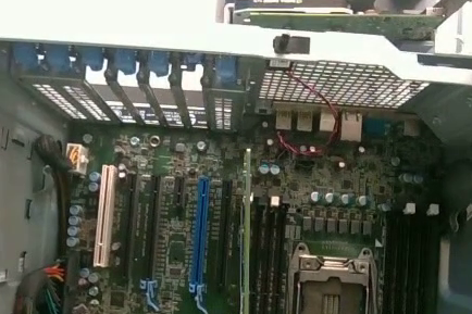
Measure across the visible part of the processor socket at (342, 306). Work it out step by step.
Real span: about 7.5 cm
Edge pixels: (287, 303), (375, 308)
Span in the image = sqrt((375 - 287)^2 + (308 - 303)^2) = 88 px
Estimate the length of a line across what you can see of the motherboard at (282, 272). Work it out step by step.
Real span: about 30.6 cm
Edge pixels: (78, 272), (436, 272)
Span in the image = 436 - 78 = 358 px
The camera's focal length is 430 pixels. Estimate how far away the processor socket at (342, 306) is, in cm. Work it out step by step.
Distance = focal length * real span / span in the image = 430 * 7.5 / 88 = 36.6 cm
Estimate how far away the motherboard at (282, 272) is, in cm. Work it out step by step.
Distance = focal length * real span / span in the image = 430 * 30.6 / 358 = 36.8 cm
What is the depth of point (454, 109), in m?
0.28
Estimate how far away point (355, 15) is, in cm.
31.7
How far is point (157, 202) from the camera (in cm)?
36.5
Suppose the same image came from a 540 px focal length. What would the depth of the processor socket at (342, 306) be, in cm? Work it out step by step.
Distance = focal length * real span / span in the image = 540 * 7.5 / 88 = 46.0 cm
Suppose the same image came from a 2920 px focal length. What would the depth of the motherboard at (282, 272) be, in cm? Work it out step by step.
Distance = focal length * real span / span in the image = 2920 * 30.6 / 358 = 249.6 cm
